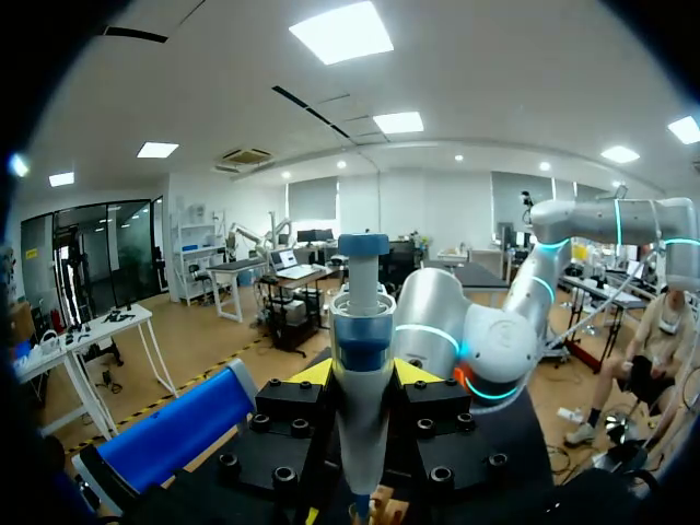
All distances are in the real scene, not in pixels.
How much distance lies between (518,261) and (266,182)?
20.053 feet

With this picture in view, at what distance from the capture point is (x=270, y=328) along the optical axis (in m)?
2.559

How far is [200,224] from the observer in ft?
11.998

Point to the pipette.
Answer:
(361, 362)

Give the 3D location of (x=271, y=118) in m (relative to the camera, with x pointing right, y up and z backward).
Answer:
(-1.097, 1.906, -2.233)

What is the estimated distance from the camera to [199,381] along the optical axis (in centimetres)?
151.9

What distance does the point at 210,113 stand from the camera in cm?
169.5

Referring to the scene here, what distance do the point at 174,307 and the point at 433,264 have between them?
4.410 m

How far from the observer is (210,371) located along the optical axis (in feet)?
5.548

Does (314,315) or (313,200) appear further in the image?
(313,200)

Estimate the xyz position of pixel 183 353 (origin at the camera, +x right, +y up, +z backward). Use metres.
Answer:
(-1.966, -0.887, -1.896)

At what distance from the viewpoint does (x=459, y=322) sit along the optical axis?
27.9 cm

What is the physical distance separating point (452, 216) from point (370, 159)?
7.141ft

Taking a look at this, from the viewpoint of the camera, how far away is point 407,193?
4975mm

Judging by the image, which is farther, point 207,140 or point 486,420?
point 207,140

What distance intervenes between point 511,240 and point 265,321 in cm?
497.7

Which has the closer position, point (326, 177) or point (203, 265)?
point (203, 265)

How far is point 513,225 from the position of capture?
4.383 metres
